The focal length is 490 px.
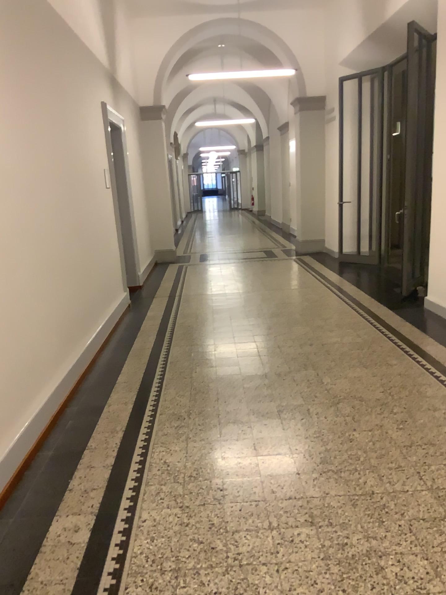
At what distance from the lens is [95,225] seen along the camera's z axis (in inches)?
196

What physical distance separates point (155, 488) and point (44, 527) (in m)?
0.55

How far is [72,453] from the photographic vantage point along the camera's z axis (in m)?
2.88

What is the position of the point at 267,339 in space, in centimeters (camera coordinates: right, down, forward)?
(43, 47, 473)

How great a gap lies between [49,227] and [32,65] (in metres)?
1.13

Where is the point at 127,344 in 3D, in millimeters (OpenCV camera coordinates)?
(-928, 522, 4836)

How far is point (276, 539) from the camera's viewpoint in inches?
83.1

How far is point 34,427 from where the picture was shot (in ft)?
9.53

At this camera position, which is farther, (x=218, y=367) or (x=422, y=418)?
(x=218, y=367)

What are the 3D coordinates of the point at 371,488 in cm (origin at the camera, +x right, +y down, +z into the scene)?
(73, 97, 241)

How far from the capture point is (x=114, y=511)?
2338mm

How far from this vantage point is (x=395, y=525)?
215 centimetres

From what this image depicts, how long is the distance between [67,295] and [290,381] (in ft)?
6.12

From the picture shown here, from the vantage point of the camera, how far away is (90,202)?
4.86 m

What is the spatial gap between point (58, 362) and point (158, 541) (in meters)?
1.78

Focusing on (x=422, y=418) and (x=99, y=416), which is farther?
(x=99, y=416)

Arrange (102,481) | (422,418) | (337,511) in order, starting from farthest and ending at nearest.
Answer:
(422,418)
(102,481)
(337,511)

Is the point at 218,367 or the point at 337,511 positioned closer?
the point at 337,511

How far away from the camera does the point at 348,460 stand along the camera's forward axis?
265 cm

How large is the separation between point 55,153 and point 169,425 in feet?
7.38

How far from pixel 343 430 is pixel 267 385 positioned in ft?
2.70

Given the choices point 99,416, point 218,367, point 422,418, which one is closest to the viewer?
point 422,418

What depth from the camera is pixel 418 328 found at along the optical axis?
4770mm
